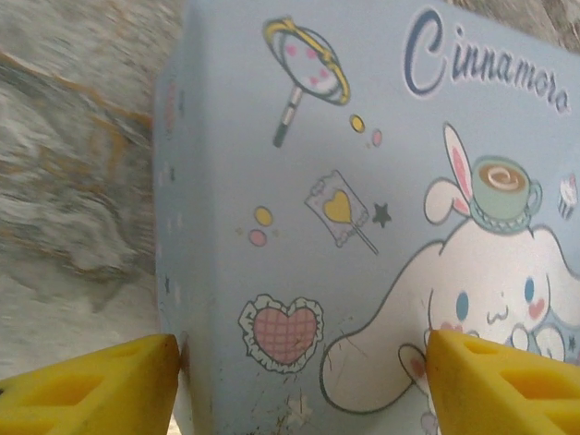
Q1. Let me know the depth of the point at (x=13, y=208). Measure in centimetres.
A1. 11.1 cm.

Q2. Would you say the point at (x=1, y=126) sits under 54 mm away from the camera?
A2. No.

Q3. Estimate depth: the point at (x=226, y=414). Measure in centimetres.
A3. 7.4 cm.

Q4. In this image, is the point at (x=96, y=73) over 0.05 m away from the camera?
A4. Yes.

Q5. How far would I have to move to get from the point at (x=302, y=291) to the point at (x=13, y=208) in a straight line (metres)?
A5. 0.095 m.

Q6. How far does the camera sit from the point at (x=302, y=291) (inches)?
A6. 3.2 in.

